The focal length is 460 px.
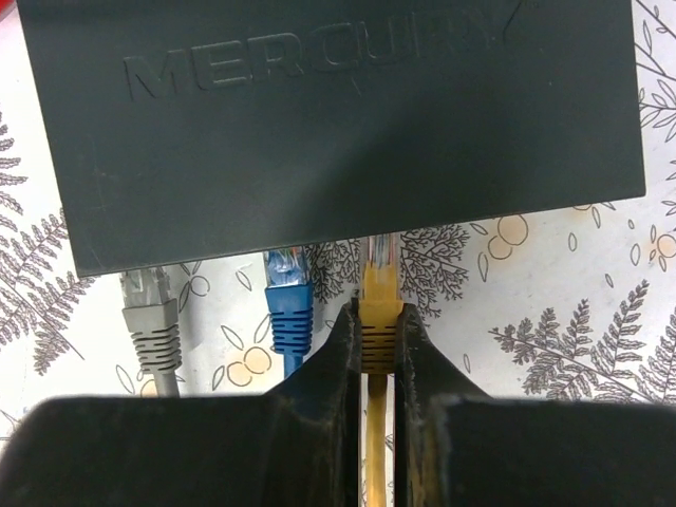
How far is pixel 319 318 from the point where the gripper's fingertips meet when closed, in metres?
0.020

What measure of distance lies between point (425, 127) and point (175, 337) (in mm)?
100

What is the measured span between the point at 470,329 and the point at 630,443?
0.123m

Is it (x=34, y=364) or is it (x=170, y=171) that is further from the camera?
(x=34, y=364)

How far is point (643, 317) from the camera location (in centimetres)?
14.4

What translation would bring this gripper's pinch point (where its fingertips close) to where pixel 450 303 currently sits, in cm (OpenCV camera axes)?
(2.4, -0.3, 0.1)

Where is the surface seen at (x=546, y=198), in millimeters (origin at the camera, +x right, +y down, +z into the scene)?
(56, -15, 118)

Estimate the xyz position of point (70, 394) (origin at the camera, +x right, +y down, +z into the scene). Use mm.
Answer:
(-95, 50, 171)

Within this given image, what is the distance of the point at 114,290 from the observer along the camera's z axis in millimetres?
160

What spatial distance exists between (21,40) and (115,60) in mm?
53

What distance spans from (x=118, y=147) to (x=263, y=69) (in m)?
0.044

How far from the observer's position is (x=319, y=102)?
12.1cm

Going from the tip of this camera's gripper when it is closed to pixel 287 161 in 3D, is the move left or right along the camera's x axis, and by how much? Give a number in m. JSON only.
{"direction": "left", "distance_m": 0.027}

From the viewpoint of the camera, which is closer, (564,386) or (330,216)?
(330,216)

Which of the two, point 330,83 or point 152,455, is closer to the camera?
point 152,455

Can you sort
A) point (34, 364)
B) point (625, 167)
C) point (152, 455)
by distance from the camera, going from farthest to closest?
point (34, 364) > point (625, 167) > point (152, 455)

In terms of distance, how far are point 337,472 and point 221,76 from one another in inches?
3.96

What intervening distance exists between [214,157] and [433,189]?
0.059 metres

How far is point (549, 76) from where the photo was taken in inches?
4.52

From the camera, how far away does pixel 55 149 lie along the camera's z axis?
12.9 cm

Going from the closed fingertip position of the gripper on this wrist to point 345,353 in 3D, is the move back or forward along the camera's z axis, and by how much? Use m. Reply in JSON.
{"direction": "back", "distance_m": 0.047}

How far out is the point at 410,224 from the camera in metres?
0.122

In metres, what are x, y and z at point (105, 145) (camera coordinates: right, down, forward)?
(-0.061, -0.029, 0.127)

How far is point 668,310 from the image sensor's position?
5.63 inches

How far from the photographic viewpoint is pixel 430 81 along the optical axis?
0.118m

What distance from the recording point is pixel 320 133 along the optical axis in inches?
4.80

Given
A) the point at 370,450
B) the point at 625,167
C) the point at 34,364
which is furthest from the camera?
the point at 34,364
